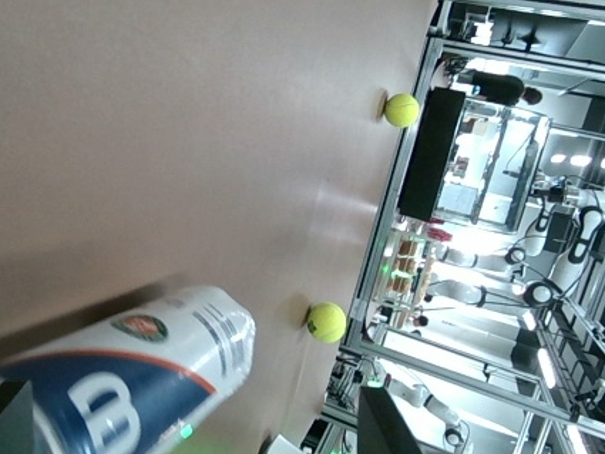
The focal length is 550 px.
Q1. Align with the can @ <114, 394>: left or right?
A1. left

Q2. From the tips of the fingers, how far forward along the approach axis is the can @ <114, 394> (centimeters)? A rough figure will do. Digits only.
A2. 6

